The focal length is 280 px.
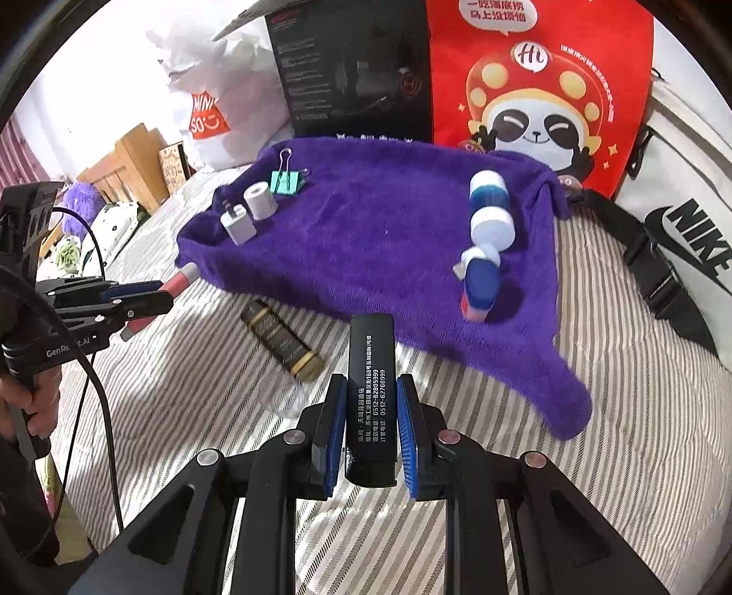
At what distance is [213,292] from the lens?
0.794ft

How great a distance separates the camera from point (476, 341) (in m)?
0.14

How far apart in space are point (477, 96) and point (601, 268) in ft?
0.68

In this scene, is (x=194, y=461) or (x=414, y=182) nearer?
(x=194, y=461)

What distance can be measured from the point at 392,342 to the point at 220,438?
0.14 meters

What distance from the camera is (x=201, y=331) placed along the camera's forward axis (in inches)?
8.56

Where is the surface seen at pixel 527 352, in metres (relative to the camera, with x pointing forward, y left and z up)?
(0.131, -0.086, -0.028)

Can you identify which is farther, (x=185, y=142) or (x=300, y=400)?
(x=185, y=142)

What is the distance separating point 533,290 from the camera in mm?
167

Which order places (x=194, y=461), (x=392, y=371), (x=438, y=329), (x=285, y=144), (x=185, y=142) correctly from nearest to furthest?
1. (x=194, y=461)
2. (x=392, y=371)
3. (x=438, y=329)
4. (x=285, y=144)
5. (x=185, y=142)

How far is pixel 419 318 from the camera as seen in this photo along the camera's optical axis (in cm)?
15.4

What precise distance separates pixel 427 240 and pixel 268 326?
143 millimetres

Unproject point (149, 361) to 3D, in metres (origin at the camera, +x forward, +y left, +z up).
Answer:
(0.207, 0.206, -0.057)

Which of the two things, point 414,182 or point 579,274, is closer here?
point 579,274

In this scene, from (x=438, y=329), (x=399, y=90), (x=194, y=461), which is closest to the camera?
(x=194, y=461)

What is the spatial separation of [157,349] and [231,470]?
219 mm

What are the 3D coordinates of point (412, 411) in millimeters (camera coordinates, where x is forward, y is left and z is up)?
(90, -16, -39)

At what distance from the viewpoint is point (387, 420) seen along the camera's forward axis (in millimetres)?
107

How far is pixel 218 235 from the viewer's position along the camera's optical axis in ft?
0.90

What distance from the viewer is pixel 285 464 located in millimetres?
65

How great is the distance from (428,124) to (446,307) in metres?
0.24

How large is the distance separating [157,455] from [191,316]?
13.1 cm

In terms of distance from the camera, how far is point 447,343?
0.513 ft
